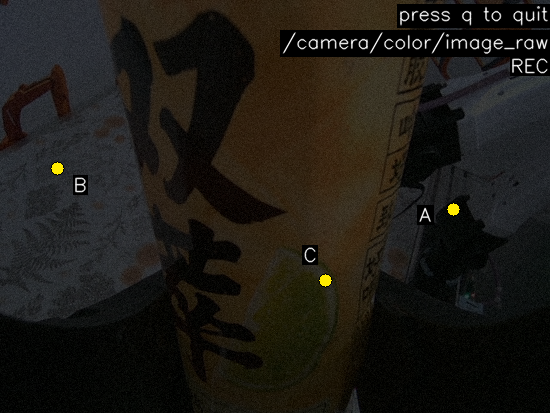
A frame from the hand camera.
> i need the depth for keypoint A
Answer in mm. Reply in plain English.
487 millimeters, roughly.
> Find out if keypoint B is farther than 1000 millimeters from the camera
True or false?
false
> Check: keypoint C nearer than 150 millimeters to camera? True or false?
true
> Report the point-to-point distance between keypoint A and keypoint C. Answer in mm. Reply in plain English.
488 millimeters
